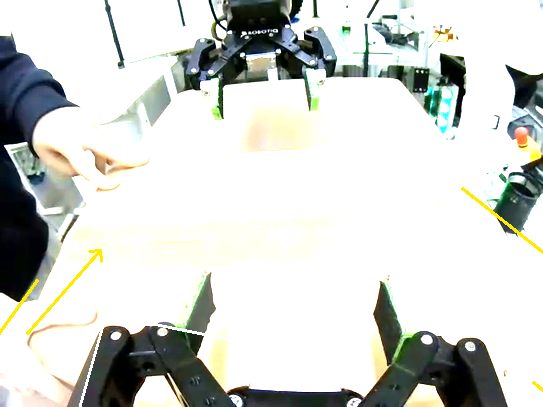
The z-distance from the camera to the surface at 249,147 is 0.529 m.
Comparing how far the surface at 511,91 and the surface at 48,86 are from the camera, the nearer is the surface at 48,86.
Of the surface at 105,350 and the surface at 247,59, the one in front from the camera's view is the surface at 105,350.
